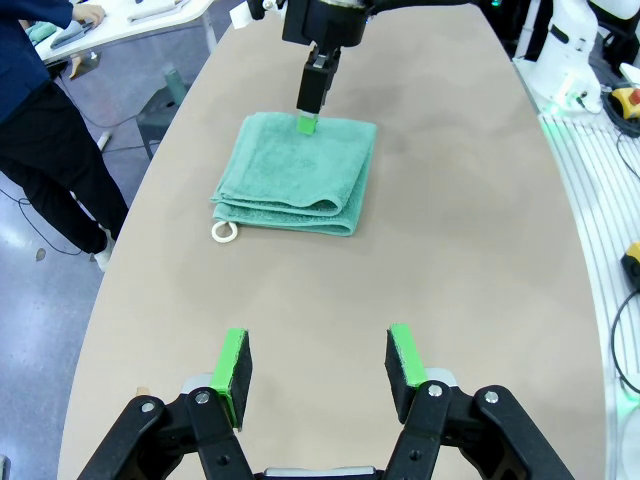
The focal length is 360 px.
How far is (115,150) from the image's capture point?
1.846 metres

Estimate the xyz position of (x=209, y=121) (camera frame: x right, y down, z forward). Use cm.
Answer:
(-17.0, -19.6, 52.7)

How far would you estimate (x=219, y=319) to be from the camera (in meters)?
0.366

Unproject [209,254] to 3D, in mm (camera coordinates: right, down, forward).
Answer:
(-126, 8, 406)

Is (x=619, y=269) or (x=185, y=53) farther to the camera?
(x=185, y=53)

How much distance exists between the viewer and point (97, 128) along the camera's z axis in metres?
1.982

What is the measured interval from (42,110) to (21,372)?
1.254 meters

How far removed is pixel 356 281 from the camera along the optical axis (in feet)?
1.234

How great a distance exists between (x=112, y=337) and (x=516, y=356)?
43.9cm

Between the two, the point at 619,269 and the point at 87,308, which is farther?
the point at 87,308

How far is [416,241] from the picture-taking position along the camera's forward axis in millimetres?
394

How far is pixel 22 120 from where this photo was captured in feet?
2.244

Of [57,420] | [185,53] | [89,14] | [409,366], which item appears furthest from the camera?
[185,53]

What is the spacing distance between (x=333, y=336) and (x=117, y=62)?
3.151 metres

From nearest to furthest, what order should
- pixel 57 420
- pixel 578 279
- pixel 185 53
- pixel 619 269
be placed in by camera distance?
pixel 578 279 < pixel 619 269 < pixel 57 420 < pixel 185 53

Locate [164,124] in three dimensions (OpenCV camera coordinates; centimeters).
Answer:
(-59.1, -47.1, 125.3)

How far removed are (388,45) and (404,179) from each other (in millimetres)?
343

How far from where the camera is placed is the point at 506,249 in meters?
0.380

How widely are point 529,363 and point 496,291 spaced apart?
86 mm

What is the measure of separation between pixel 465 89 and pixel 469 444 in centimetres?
57.8

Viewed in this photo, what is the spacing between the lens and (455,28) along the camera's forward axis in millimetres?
642

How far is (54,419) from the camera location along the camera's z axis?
1110 millimetres

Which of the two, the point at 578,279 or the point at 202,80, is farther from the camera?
the point at 202,80
